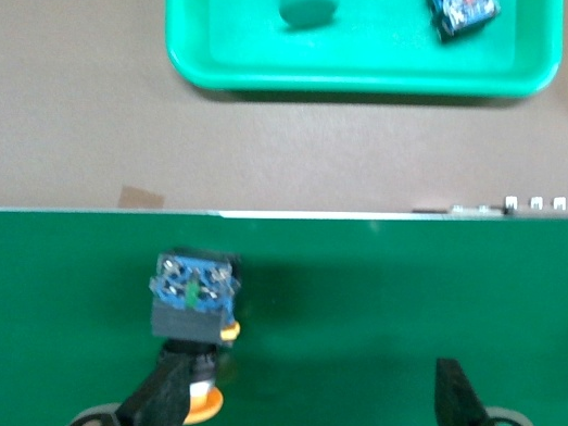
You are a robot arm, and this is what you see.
Should the end effector go left or right so it's aligned with the green tray near (x=230, y=40)? Answer in JSON. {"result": "left"}
How much more must the gripper move forward for its fingers to be level with the green tray near (x=230, y=40)? Report lengths in centimeters. Answer in JSON. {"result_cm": 13.9}
In this wrist-cam shot, should you move up or down to point straight at the green tray near (x=230, y=40)? Answer in JSON. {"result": "up"}
